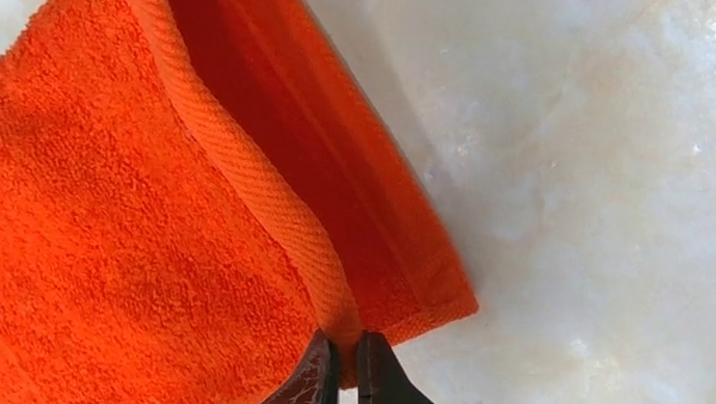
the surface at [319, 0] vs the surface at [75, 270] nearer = surface at [319, 0]
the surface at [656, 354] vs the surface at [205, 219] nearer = surface at [656, 354]
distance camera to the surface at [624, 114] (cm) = 13.4
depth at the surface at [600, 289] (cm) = 14.5
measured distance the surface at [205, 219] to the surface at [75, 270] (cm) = 5.2
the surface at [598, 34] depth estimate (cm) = 13.2
